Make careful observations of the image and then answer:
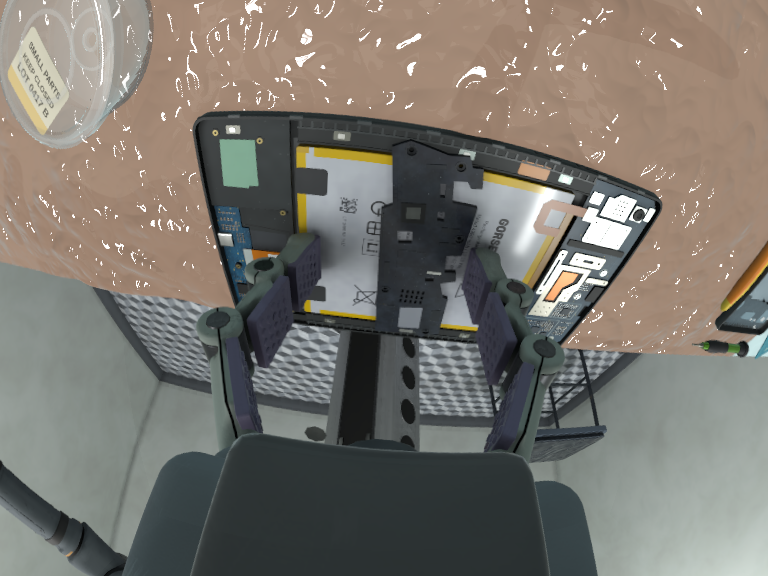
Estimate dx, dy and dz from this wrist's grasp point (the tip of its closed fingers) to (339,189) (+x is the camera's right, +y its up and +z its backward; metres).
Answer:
(-0.019, 0.034, 0.013)

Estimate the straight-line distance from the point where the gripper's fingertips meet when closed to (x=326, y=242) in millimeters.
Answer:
32

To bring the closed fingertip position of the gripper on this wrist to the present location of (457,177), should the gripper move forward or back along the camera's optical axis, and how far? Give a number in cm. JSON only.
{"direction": "back", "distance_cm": 2.2}

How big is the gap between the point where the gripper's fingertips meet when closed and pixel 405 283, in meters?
0.022

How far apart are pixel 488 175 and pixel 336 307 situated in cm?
10.5

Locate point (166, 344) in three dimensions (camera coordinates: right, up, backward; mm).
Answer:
(-1358, -353, -1764)

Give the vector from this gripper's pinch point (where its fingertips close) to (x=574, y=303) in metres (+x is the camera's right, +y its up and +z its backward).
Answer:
(0.108, -0.014, -0.031)

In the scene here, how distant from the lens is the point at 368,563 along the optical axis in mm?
20

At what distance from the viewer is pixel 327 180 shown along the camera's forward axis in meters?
0.124

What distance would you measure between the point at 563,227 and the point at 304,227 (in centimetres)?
11.5

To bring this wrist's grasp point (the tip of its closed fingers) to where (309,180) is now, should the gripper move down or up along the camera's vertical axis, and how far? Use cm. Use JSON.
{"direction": "up", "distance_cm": 3.7}

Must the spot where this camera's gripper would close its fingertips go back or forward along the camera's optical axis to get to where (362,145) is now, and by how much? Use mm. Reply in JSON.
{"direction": "back", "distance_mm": 27}

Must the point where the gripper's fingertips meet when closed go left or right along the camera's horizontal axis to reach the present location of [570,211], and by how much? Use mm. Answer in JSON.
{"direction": "right", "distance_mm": 79}

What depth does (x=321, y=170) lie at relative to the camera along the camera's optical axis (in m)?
0.121

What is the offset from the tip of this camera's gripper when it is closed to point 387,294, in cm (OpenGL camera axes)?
(0.0, -0.8, -2.7)

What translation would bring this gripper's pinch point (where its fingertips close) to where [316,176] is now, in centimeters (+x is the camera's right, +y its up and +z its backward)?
(-2.8, 3.8, 1.7)

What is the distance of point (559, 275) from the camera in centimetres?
15.5

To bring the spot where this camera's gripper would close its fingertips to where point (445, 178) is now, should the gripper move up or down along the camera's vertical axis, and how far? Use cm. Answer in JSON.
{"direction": "up", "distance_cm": 3.6}

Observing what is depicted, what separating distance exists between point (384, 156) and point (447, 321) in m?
0.103

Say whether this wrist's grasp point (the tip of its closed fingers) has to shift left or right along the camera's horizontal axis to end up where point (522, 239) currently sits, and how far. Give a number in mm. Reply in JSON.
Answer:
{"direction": "right", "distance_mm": 61}
